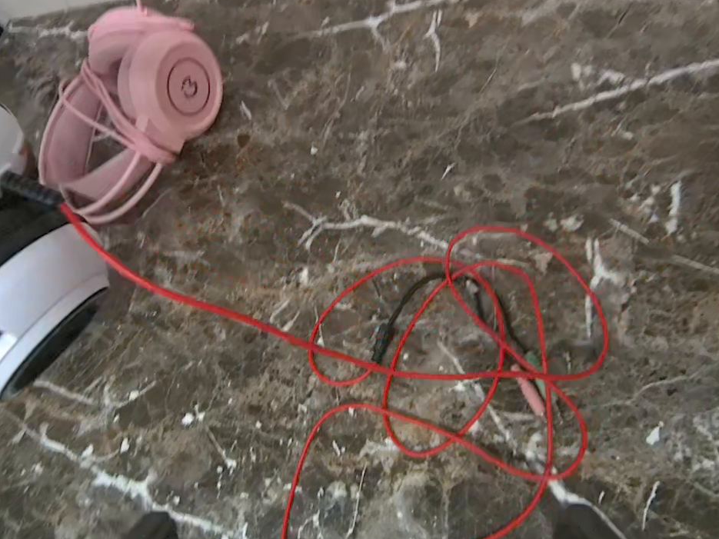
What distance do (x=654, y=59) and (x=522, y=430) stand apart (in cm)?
30.1

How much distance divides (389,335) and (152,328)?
9.16 inches

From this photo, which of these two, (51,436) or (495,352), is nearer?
(495,352)

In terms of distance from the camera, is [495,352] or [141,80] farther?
[141,80]

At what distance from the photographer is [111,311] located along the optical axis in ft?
1.688

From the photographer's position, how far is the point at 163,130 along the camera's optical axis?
507 millimetres

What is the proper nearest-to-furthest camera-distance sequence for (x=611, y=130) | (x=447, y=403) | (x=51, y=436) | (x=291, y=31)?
(x=447, y=403)
(x=611, y=130)
(x=51, y=436)
(x=291, y=31)

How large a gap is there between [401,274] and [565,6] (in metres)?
0.279

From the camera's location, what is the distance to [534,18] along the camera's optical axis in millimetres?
467

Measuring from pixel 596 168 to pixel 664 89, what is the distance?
0.273 ft

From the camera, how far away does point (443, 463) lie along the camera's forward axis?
368 millimetres

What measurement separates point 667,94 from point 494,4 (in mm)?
180

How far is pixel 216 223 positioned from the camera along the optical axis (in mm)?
509

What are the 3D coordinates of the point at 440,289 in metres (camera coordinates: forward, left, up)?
(0.409, -0.064, -0.014)

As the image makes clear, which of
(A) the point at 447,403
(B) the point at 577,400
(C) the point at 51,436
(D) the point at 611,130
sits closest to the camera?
(B) the point at 577,400

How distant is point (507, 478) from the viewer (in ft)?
1.152

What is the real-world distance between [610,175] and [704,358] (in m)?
0.139

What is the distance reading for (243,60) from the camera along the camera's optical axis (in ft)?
1.896

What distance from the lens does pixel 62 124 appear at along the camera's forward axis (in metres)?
0.569

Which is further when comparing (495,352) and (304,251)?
(304,251)

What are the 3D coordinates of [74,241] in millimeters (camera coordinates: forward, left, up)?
(248, 135, 13)

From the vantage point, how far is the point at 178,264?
0.508 metres

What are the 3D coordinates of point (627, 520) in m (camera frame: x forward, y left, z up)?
(0.322, -0.164, -0.143)
